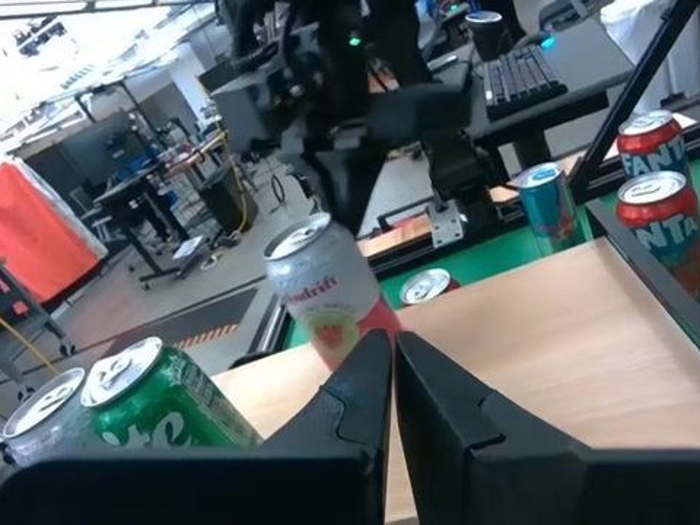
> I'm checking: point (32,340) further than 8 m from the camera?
no
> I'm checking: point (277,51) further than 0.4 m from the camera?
no
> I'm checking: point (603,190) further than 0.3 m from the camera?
yes
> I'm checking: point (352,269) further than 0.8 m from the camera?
no
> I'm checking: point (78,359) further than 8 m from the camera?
no
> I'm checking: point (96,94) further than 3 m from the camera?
yes
